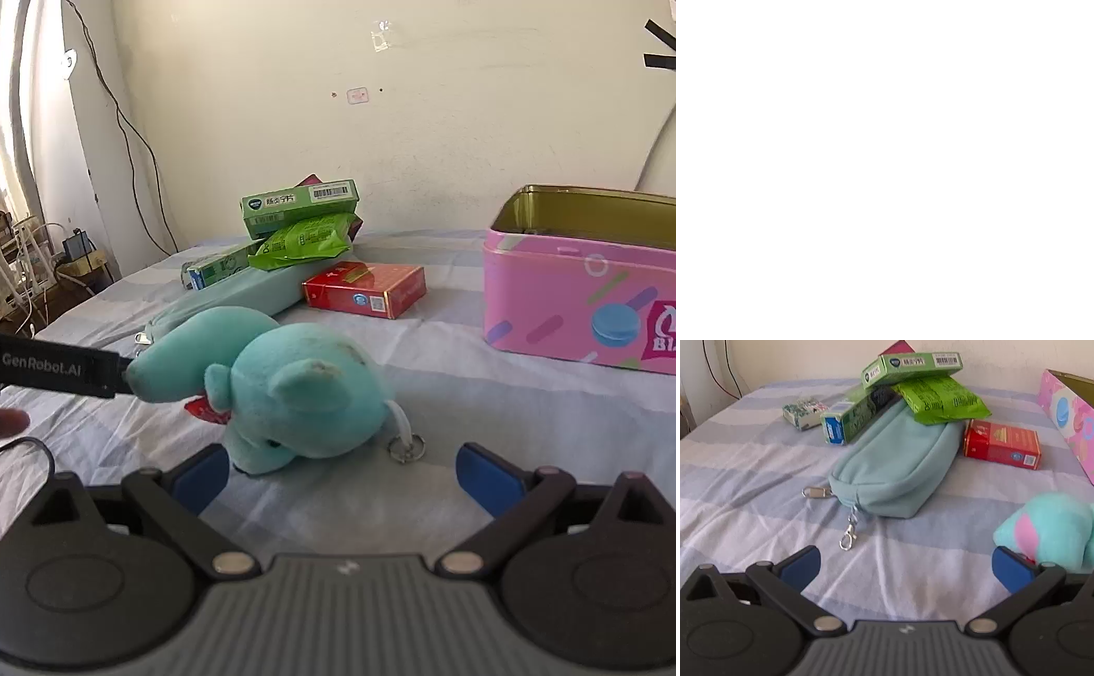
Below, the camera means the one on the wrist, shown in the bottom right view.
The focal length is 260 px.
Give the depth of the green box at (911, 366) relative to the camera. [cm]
About 25.7 centimeters

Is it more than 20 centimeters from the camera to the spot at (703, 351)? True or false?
True

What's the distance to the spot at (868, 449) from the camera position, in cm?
About 22.0 centimeters

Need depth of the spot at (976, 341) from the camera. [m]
About 0.411 meters

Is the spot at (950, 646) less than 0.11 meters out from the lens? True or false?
True

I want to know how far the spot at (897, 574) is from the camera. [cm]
About 16.9 centimeters

